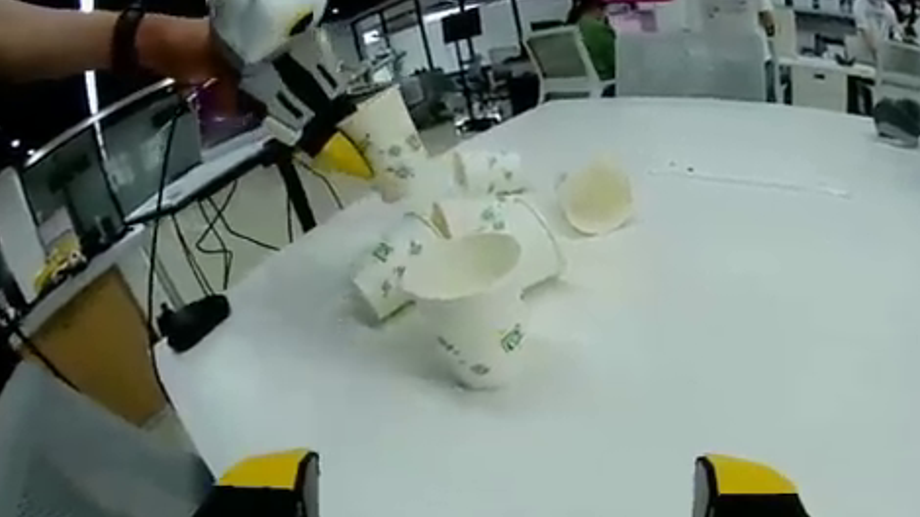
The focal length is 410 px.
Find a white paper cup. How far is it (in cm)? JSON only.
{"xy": [594, 196], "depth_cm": 40.8}
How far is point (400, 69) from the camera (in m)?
5.10
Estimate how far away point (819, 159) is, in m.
0.51
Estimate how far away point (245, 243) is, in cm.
299.3
